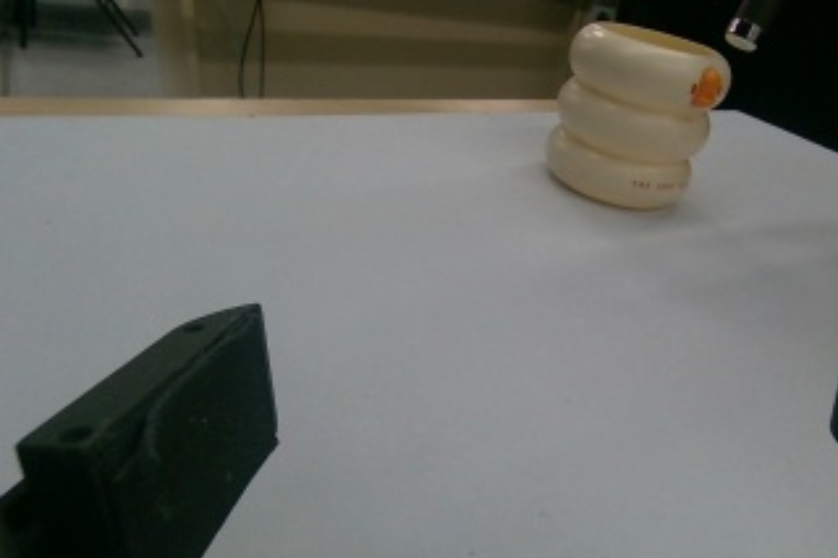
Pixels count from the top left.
1. Looking at the cup located at (x=632, y=119), how wide is it in centimeters? Round it. Format: JSON
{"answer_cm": 10}
2. If I'm looking through this camera, how far away is the cup located at (x=632, y=119) in centimeters? Round it. Format: JSON
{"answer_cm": 34}
